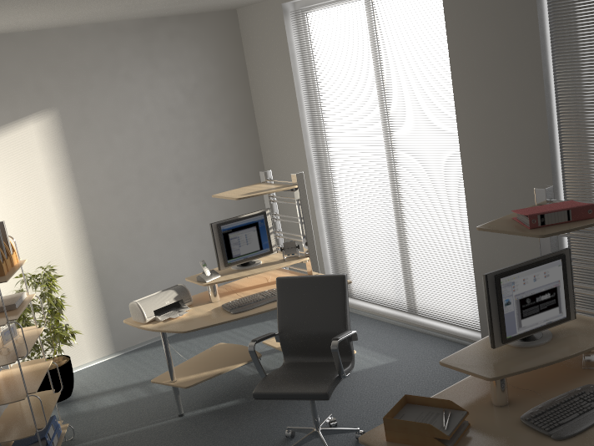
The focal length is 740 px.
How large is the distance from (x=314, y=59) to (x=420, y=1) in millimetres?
1512

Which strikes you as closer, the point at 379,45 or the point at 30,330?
the point at 30,330

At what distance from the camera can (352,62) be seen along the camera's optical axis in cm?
627

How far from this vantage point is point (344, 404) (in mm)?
5259

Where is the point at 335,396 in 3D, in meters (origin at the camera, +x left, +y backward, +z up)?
(-0.28, -5.41, -1.27)

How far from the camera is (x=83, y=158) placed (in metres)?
6.70

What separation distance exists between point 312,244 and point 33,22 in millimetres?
2729

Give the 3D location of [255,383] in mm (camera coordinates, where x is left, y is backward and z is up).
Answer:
(324, -5868, -1268)

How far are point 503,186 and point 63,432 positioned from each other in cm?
356

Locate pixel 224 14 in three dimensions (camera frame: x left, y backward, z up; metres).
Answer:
(0.71, -7.36, 2.06)

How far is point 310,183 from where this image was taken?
7144 mm

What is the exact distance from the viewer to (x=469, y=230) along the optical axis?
5555 millimetres

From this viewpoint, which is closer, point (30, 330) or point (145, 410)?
point (30, 330)

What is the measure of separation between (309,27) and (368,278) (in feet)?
7.81

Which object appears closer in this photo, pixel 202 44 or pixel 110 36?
pixel 110 36

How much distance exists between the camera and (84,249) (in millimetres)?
6779

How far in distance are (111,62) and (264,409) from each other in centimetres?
344

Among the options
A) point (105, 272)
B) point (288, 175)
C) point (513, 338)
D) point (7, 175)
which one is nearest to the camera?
point (513, 338)

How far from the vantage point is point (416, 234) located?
618 cm

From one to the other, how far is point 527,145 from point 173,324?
2.76 m

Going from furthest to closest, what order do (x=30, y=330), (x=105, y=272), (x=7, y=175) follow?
(x=105, y=272)
(x=7, y=175)
(x=30, y=330)

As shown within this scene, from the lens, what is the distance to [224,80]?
743 cm

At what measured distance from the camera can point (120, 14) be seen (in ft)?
20.2
